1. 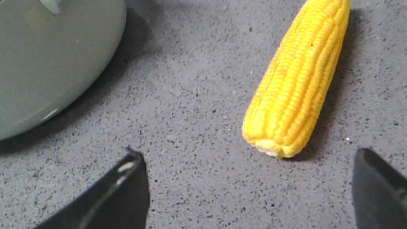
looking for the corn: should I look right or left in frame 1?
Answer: Right.
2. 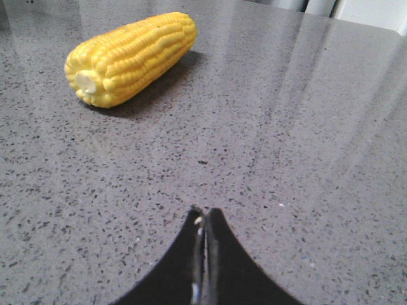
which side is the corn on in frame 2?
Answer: Left.
